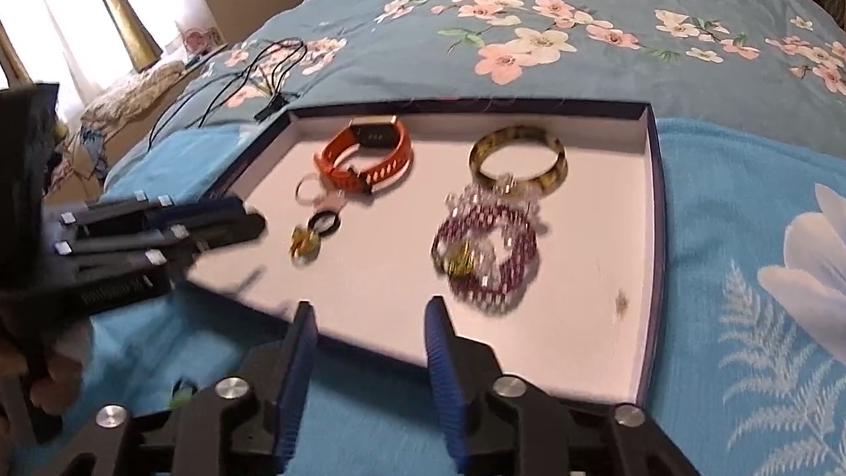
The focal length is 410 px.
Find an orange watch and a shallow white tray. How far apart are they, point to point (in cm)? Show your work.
Orange watch: at (374, 132), depth ≈ 29.9 cm
Shallow white tray: at (581, 335), depth ≈ 15.3 cm
Difference in the image plane ≈ 14.2 cm
Depth difference = 29.9 − 15.3 = 14.6 cm
Distance = √(difference in the image plane² + depth difference²) = √(14.2² + 14.6²) = 20.4 cm
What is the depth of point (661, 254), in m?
0.136
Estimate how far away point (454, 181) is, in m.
0.253
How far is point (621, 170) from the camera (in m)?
0.209
